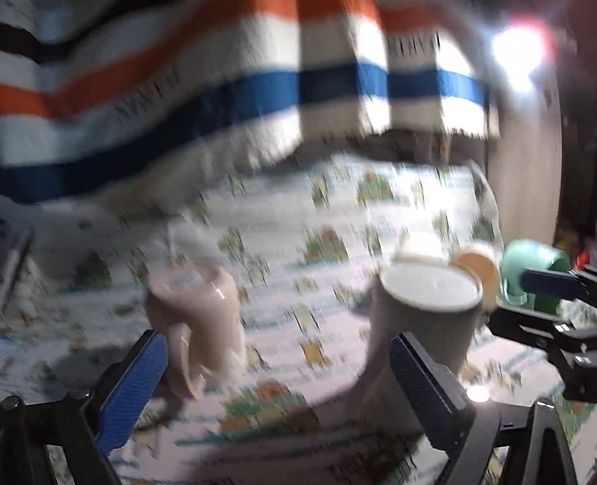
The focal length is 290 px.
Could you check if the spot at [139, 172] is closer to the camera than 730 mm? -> yes
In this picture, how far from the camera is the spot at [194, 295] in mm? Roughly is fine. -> 202
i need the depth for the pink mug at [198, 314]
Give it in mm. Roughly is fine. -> 197
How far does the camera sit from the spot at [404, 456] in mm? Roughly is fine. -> 148
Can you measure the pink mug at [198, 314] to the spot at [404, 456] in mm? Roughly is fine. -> 186
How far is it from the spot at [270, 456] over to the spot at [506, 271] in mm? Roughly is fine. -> 357
